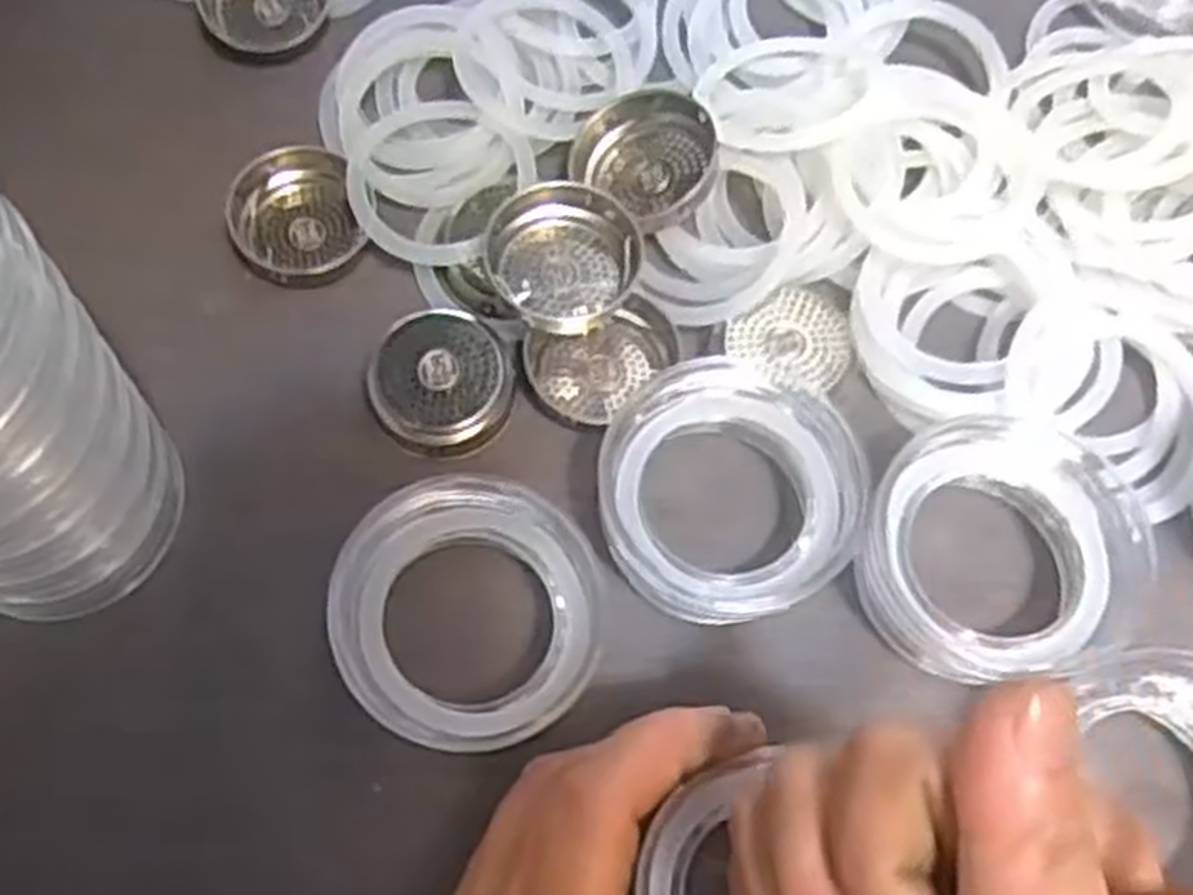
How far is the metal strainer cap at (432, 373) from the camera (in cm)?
33.5
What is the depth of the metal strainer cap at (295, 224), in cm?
35.7
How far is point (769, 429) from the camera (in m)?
0.303
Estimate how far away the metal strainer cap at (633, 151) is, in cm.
35.5
